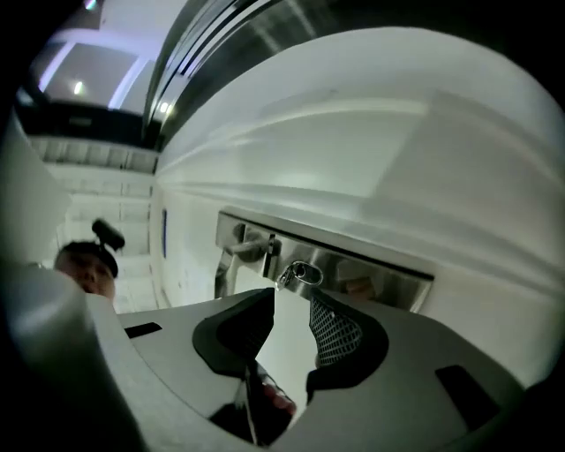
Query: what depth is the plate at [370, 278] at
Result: 10.4 cm
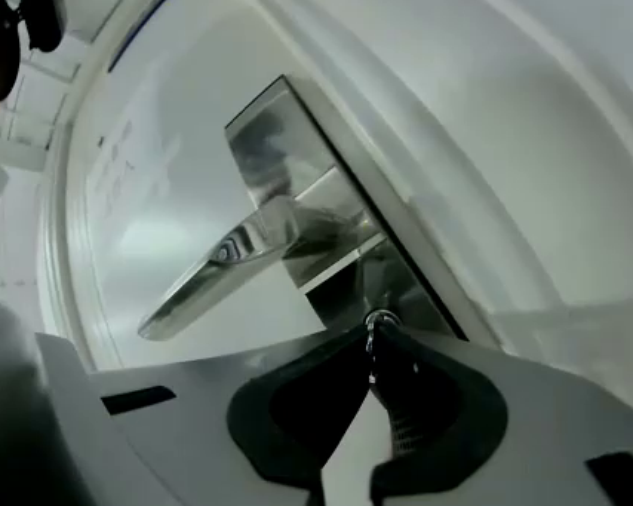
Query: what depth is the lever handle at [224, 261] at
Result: 9.1 cm
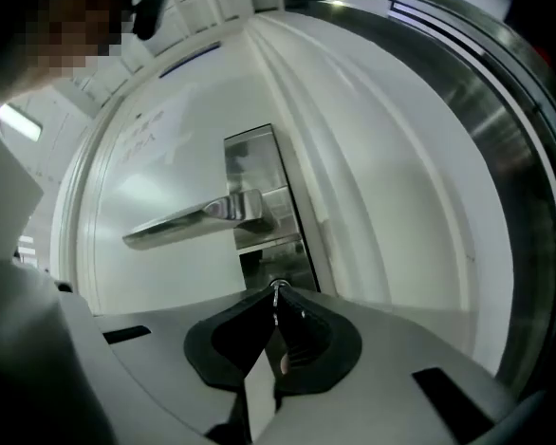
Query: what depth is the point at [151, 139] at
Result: 21.6 cm
